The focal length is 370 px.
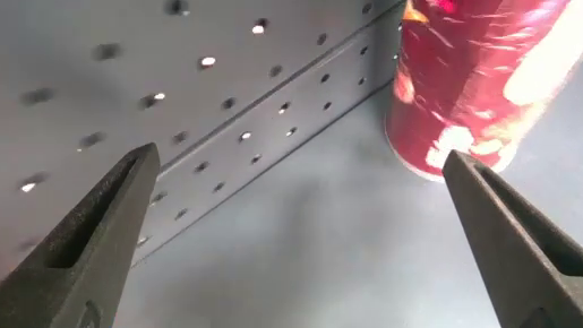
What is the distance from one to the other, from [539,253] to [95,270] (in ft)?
0.320

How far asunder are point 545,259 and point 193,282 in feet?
0.530

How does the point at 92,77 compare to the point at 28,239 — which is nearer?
the point at 92,77

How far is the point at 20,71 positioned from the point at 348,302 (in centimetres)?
16.1

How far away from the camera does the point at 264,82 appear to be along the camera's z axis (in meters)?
0.166

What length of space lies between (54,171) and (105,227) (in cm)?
6.2

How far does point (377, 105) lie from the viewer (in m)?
0.230

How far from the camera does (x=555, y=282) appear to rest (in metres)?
0.077

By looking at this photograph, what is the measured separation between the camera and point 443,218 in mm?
195

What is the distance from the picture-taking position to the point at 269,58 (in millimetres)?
158

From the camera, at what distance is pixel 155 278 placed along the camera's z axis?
0.198m

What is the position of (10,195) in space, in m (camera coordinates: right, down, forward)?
(-0.099, 0.011, 0.126)

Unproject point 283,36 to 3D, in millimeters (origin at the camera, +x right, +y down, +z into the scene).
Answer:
(-3, -51, 154)

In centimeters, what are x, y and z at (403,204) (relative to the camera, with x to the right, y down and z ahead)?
(5.9, 2.2, 20.2)

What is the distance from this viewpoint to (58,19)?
0.327 feet

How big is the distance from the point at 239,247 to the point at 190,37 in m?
0.115

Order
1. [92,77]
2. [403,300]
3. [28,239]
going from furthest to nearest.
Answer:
[403,300] → [28,239] → [92,77]

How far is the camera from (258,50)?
151 millimetres

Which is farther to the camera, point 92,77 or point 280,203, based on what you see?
point 280,203

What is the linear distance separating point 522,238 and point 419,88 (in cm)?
7.8

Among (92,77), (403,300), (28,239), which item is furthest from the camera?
(403,300)

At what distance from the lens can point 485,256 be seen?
10.3 cm

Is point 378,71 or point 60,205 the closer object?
point 60,205
